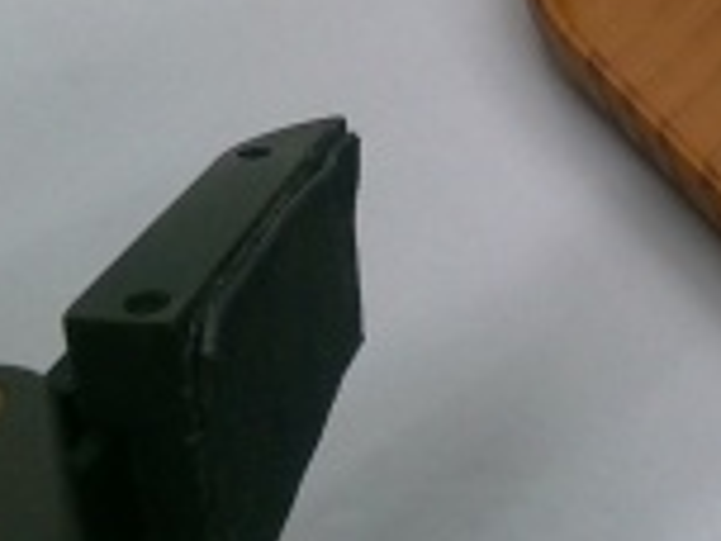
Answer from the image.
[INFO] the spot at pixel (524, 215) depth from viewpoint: 159 mm
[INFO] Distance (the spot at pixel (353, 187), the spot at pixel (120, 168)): 71 mm
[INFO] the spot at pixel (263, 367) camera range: 83 mm
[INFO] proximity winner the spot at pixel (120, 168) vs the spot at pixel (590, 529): the spot at pixel (590, 529)
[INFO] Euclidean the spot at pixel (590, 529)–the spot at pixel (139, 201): 80 mm
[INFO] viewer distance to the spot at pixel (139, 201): 161 mm
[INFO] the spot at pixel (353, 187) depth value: 102 mm
